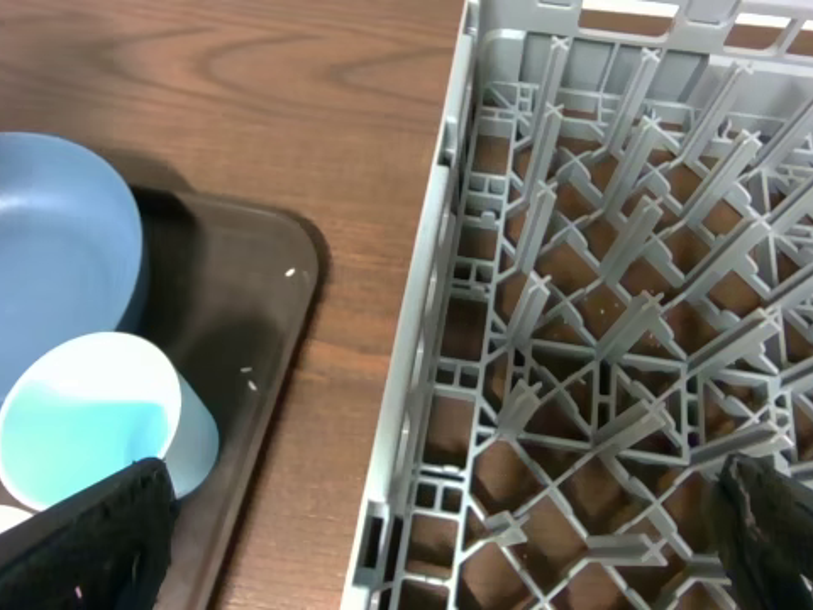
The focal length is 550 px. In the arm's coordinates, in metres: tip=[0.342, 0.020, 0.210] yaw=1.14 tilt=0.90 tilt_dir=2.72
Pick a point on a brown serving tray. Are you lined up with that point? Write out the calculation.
Brown serving tray: at (232, 253)
Going straight down, the gripper lands at: (435, 555)
Offset right in the picture: about -0.135 m
Offset up in the picture: about 0.180 m
Picture right, in the arm's axes = (cos(yaw), sin(yaw)) = (cos(1.14), sin(1.14)) = (0.418, 0.909)
Picture up, in the arm's axes = (-sin(yaw), cos(yaw)) = (-0.909, 0.418)
Move = offset right * picture right + offset up * picture up = -0.135 * (0.418, 0.909) + 0.180 * (-0.909, 0.418) = (-0.220, -0.047) m
Goal = tip + move = (0.342, 0.020) + (-0.220, -0.047) = (0.122, -0.027) m
Length of the move = sqrt((-0.220)^2 + (-0.047)^2) = 0.225 m
Lined up (within 0.02 m)? 0.225 >= 0.02, so no
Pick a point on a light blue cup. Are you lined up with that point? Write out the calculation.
Light blue cup: at (102, 412)
Going straight down, the gripper lands at: (435, 555)
Offset right in the picture: about -0.164 m
Offset up in the picture: about 0.059 m
Picture right, in the arm's axes = (cos(yaw), sin(yaw)) = (cos(1.14), sin(1.14)) = (0.418, 0.909)
Picture up, in the arm's axes = (-sin(yaw), cos(yaw)) = (-0.909, 0.418)
Move = offset right * picture right + offset up * picture up = -0.164 * (0.418, 0.909) + 0.059 * (-0.909, 0.418) = (-0.122, -0.124) m
Goal = tip + move = (0.342, 0.020) + (-0.122, -0.124) = (0.220, -0.104) m
Length of the move = sqrt((-0.122)^2 + (-0.124)^2) = 0.174 m
Lined up (within 0.02 m)? 0.174 >= 0.02, so no
